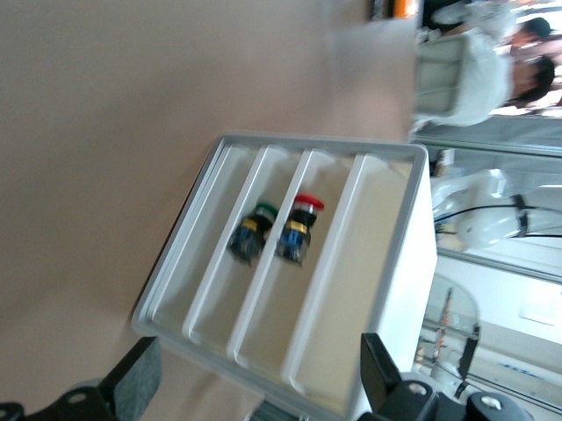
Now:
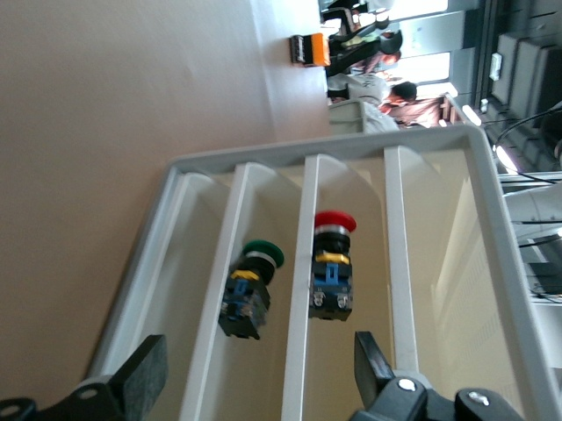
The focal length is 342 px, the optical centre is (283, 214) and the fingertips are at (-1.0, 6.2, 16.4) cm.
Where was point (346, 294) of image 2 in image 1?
[298, 252]
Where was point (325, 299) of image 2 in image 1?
[285, 252]
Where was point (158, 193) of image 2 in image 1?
[211, 156]
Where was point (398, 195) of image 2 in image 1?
[350, 192]
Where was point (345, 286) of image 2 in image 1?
[298, 247]
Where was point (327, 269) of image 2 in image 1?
[291, 234]
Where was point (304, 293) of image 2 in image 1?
[273, 246]
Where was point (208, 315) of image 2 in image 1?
[220, 244]
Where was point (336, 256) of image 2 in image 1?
[298, 227]
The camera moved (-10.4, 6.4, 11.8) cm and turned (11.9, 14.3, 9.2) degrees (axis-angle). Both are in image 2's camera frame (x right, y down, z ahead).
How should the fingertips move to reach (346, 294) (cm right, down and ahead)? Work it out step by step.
In image 1: (298, 252)
Lens distortion: small
Corrected for the turn = (298, 252) rotated by (-11.9, -14.3, -9.2) degrees = (223, 332)
Parallax in x = 223 - 346 = -123 px
Pixels from centre = 223 - 283 = -60 px
Depth = (focal length × move right - pixels from centre × move ahead) / parallax = (342 × (-10.4) - (-60) × 11.8) / (-123) = (-3556.8 - (-708)) / (-123) = -2848.8 / (-123) = 23.2 cm
Right of the camera = (x - centre x) × depth / focal length = (346 - 283) × 23.2 / 342 = 4.3 cm
Down from the camera = (y - centre y) × depth / focal length = (294 - 214) × 23.2 / 342 = 5.4 cm
From the fingertips = (right, down, depth) - fingertips = (4.3, 5.4, 23.2) - (-1.0, 6.2, 16.4) = (5.3, -0.8, 6.8) cm
Is that point where the fingertips would close? no
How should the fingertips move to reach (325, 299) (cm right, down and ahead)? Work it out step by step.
In image 1: (285, 252)
Lens distortion: small
Corrected for the turn = (285, 252) rotated by (-11.9, -14.3, -9.2) degrees = (209, 335)
Parallax in x = 209 - 325 = -116 px
Pixels from centre = 209 - 283 = -74 px
Depth = (focal length × move right - pixels from centre × move ahead) / parallax = (342 × (-10.4) - (-74) × 11.8) / (-116) = (-3556.8 - (-873.2)) / (-116) = -2683.6 / (-116) = 23.1 cm
Right of the camera = (x - centre x) × depth / focal length = (325 - 283) × 23.1 / 342 = 2.8 cm
Down from the camera = (y - centre y) × depth / focal length = (299 - 214) × 23.1 / 342 = 5.7 cm
From the fingertips = (right, down, depth) - fingertips = (2.8, 5.7, 23.1) - (-1.0, 6.2, 16.4) = (3.8, -0.5, 6.7) cm
Is that point where the fingertips would close? no
